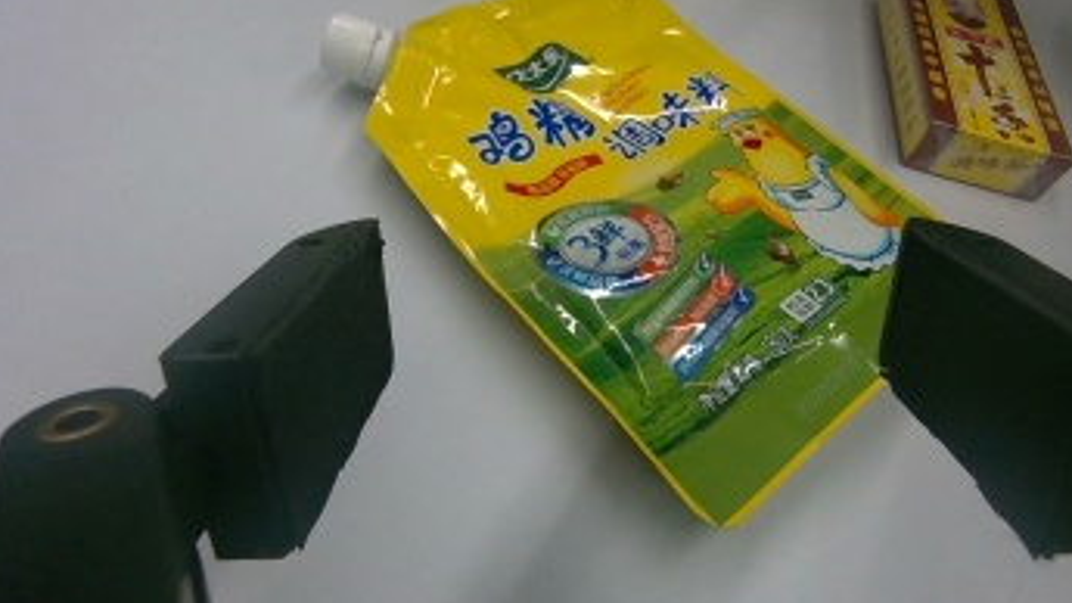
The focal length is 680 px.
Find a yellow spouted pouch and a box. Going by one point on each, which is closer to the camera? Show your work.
Yellow spouted pouch: at (672, 222), depth ≈ 20.0 cm
Box: at (980, 125), depth ≈ 25.6 cm
Compare the depths: 20.0 < 25.6
Closer to the camera: yellow spouted pouch
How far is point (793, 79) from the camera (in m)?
0.291
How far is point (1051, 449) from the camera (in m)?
0.073
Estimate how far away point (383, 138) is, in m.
0.203
